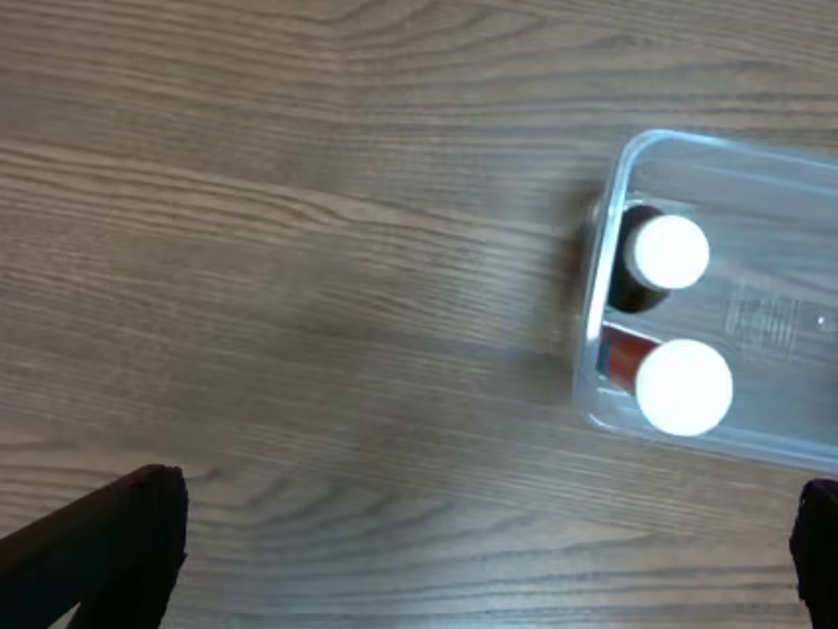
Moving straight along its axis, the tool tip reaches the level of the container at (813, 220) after 28 centimeters.
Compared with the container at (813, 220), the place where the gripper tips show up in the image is lower.
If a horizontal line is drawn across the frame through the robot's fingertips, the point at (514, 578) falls below it.
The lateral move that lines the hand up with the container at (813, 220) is 19 centimeters right.
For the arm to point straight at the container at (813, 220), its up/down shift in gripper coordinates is 6 centimeters down.
